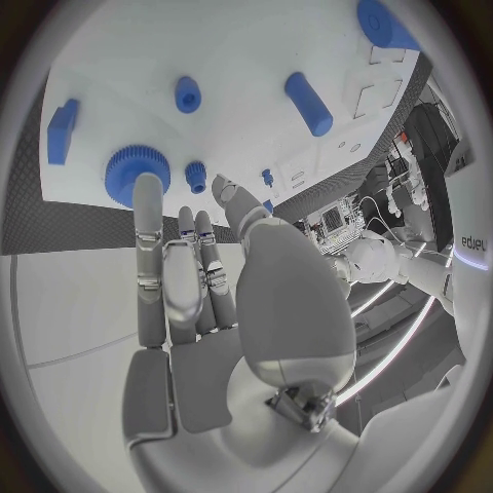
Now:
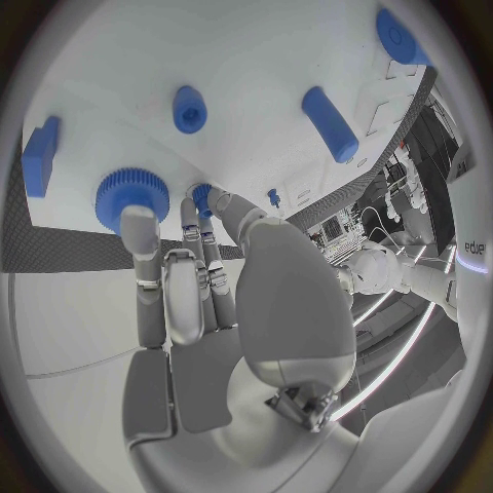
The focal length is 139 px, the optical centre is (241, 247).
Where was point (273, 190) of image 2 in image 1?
[267, 170]
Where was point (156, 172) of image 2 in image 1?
[159, 148]
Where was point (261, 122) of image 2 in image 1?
[249, 105]
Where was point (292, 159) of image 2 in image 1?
[283, 140]
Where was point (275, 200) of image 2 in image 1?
[269, 180]
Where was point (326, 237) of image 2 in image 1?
[326, 228]
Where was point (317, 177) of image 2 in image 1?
[310, 159]
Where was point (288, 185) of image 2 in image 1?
[280, 166]
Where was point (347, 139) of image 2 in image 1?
[320, 113]
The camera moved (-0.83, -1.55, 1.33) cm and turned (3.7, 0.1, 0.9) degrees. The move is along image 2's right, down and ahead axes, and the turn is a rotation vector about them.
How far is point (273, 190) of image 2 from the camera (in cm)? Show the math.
Match in image 1: (267, 170)
Lens distortion: too large to triangulate
Depth by eye ~ 18.0 cm
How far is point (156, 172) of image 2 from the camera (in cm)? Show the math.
Match in image 1: (159, 148)
Lens distortion: too large to triangulate
Depth by eye ~ 8.7 cm
